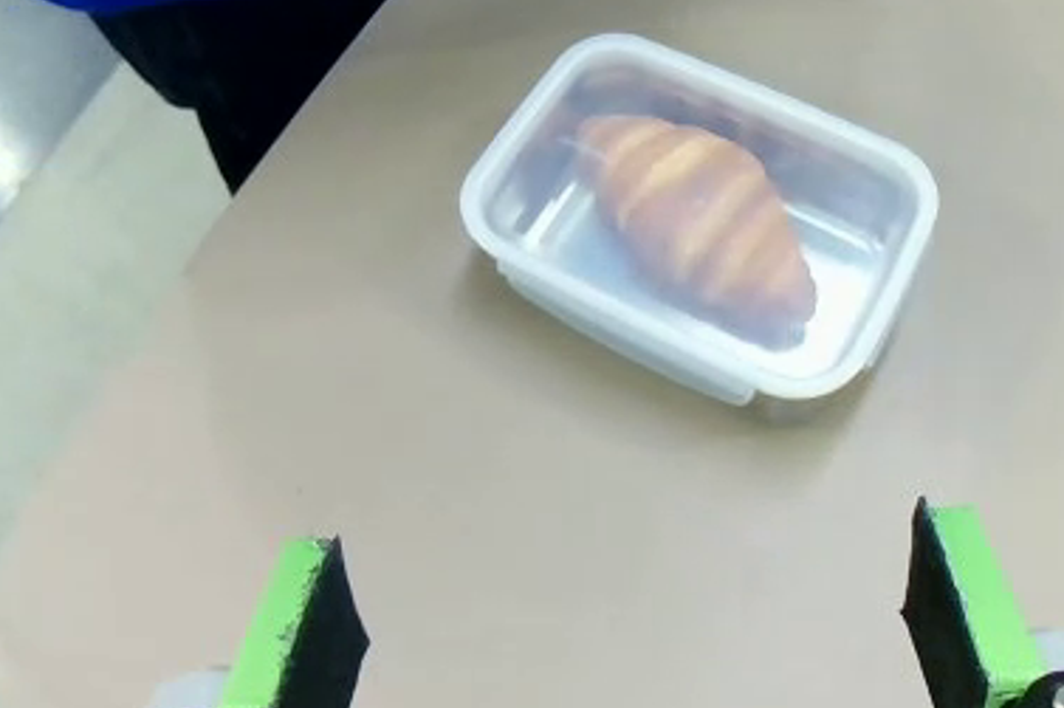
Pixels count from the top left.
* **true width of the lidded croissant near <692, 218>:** 3 in
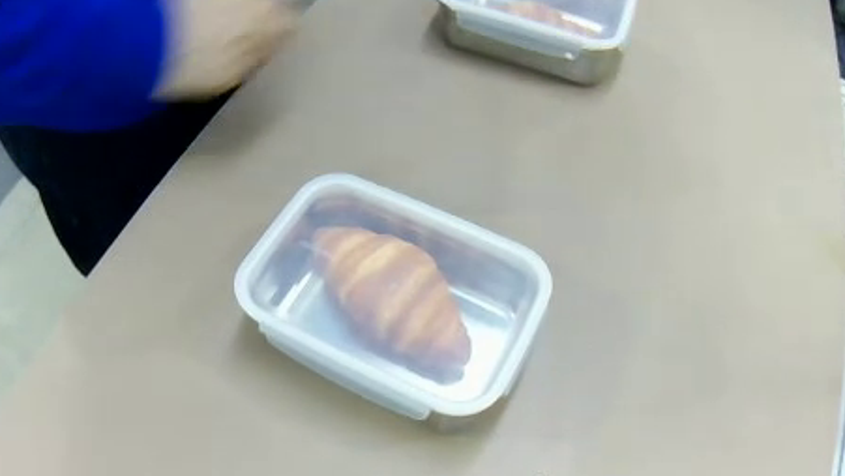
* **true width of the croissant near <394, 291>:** 3 in
